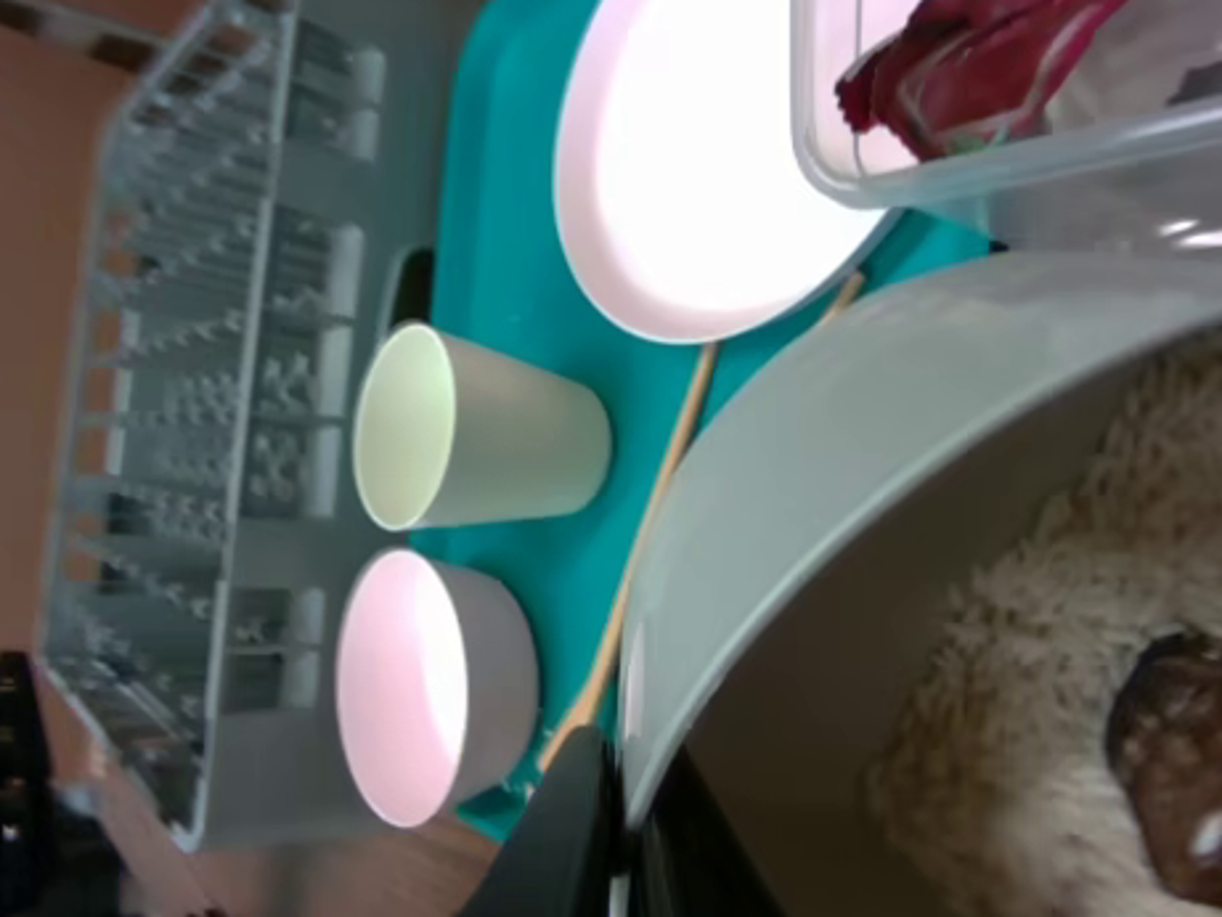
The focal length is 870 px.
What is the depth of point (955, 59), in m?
0.173
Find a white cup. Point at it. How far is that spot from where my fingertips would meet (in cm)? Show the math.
Where the fingertips would meet: at (619, 776), depth ≈ 9.5 cm
White cup: at (483, 433), depth ≈ 30.5 cm
Forward = object depth - fingertip depth = 30.5 - 9.5 = 21.0 cm
Right of the fingertips ≈ -4.8 cm
Down from the fingertips ≈ -4.4 cm
Distance = √(forward² + right² + down²) = √(21.0² + (-4.8)² + (-4.4)²) = 22.0 cm
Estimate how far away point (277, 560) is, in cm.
42.2
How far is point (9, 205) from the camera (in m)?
0.896
